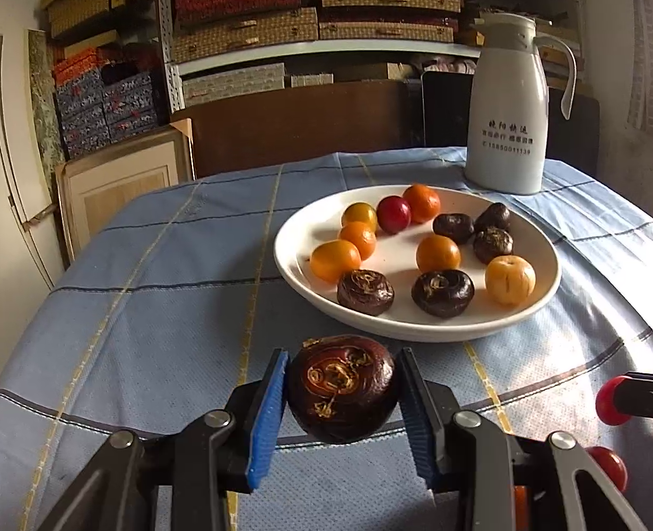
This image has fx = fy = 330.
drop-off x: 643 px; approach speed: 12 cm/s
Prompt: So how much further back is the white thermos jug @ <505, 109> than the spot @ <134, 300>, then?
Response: Approx. 10.4 cm

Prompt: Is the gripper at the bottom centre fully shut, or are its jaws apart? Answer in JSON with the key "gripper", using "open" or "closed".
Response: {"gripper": "open"}

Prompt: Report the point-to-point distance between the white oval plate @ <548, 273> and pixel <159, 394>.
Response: Approx. 31.2 cm

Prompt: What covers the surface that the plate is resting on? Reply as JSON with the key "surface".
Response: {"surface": "blue-grey cloth with dark and yellow lines"}

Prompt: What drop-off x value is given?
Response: The drop-off x value is 643 px.

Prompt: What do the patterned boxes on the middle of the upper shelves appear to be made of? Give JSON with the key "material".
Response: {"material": "woven wicker or a similar woven material"}

